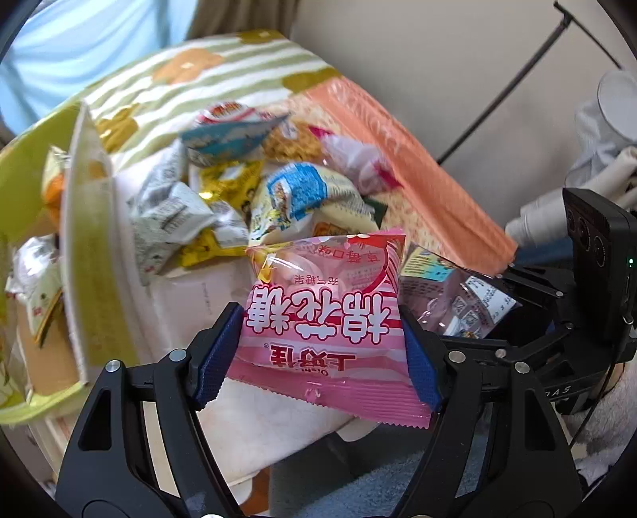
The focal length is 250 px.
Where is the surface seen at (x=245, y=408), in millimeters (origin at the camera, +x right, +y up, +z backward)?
(-69, -152, -186)

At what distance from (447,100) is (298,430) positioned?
89.7 centimetres

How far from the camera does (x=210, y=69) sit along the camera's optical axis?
2.182 ft

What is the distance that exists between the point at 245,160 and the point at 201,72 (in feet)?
2.483

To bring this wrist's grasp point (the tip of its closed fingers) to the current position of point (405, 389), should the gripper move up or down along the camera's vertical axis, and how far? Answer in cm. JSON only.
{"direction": "down", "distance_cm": 2.9}

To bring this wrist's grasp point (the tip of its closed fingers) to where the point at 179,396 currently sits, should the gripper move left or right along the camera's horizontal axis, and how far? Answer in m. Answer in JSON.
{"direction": "left", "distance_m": 0.042}

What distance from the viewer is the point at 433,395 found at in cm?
6.5

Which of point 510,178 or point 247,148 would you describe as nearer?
point 247,148

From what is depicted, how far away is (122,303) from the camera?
17.2 cm

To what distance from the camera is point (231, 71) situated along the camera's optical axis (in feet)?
2.212

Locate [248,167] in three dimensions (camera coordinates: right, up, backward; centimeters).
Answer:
(-7.4, 8.3, -24.2)

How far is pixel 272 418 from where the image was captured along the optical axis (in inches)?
7.35

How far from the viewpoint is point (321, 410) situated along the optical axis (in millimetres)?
199

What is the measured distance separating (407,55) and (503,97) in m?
0.453

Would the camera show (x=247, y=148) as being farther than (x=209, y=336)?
Yes

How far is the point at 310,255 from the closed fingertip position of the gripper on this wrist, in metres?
0.030

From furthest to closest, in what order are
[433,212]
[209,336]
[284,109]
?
1. [284,109]
2. [433,212]
3. [209,336]

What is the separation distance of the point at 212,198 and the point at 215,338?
0.154 metres

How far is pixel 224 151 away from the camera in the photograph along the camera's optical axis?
22.8 cm

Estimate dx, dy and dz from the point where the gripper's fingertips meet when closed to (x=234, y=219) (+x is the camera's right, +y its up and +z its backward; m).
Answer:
(-0.074, 0.059, -0.076)

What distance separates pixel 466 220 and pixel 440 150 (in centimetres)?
60.4

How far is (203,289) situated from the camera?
210 millimetres

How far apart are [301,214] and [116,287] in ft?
0.634

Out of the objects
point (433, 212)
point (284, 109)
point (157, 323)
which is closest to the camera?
point (157, 323)

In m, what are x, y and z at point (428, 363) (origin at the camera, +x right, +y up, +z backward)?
(0.038, -0.041, -0.073)

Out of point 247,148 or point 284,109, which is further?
point 284,109

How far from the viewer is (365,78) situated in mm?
836
